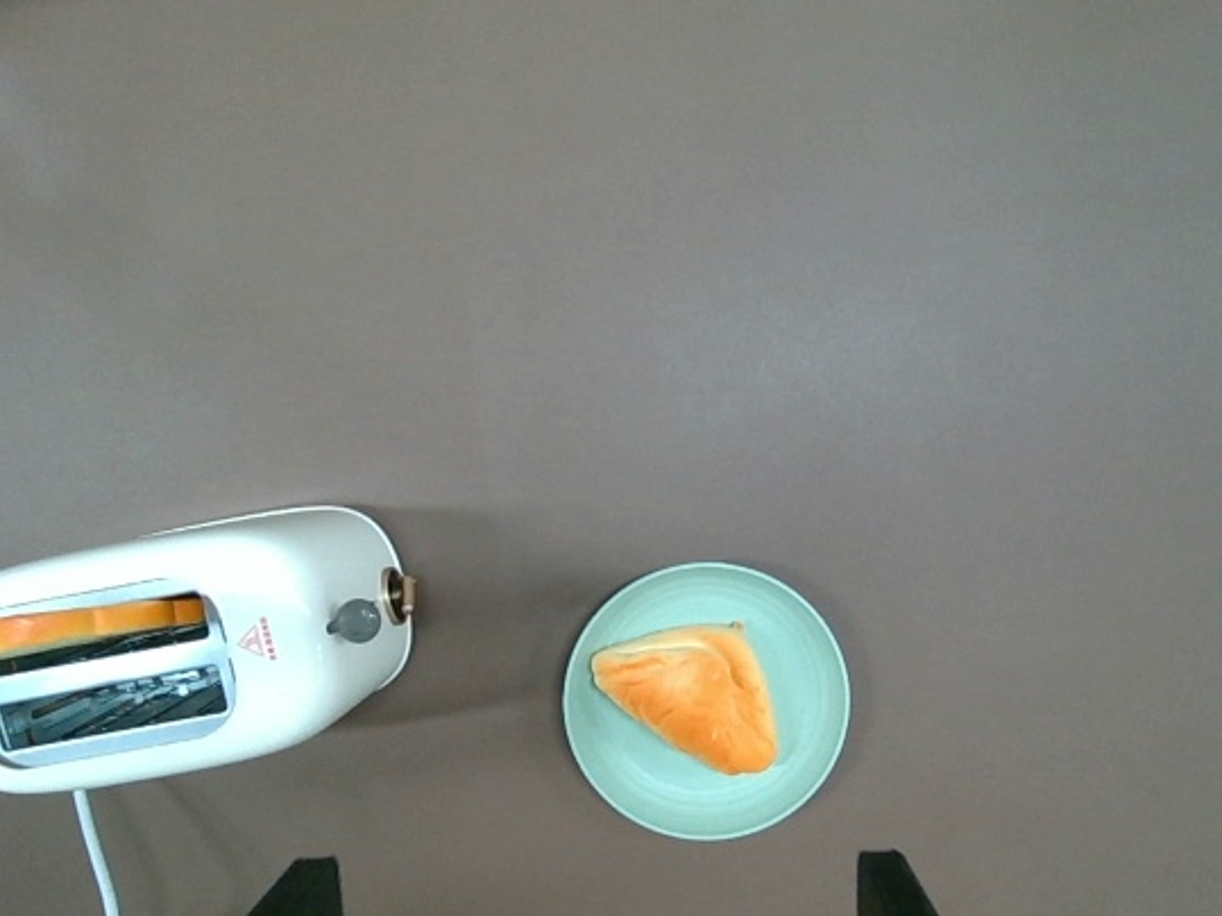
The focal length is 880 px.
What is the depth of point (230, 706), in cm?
47.5
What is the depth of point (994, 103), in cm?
58.8
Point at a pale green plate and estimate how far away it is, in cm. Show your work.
Location: (660, 787)
Opposite edges: (565, 701), (849, 701)
Size in the image = 849 - 565 = 284 px
Physical size: about 20.1 cm
Depth = focal length * physical size / size in the image = 880 * 20.1 / 284 = 62.3 cm
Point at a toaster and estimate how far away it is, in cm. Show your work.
Location: (298, 633)
Opposite edges: (149, 537), (198, 768)
Size in the image = sqrt((198 - 149)^2 + (768 - 537)^2) = 236 px
Physical size: about 12.9 cm
Depth = focal length * physical size / size in the image = 880 * 12.9 / 236 = 48.1 cm
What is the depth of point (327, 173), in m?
0.596
